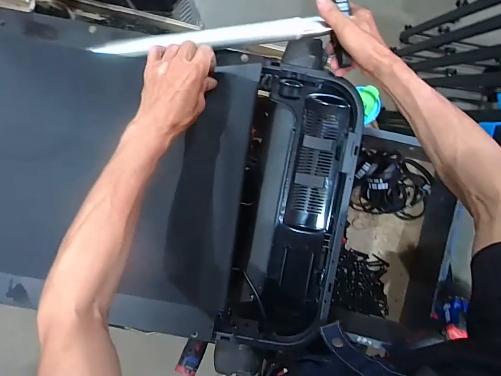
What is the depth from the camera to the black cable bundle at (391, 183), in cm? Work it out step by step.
Edge pixels: (354, 177), (430, 191)
Real size parallel to the image plane ≈ 20.6 cm
Size in pixels = √((430 − 354)² + (191 − 177)²) = 77 px
Focal length ≈ 330 px
Depth = focal length × real size / size in pixels = 330 × 20.6 / 77 = 88.3 cm
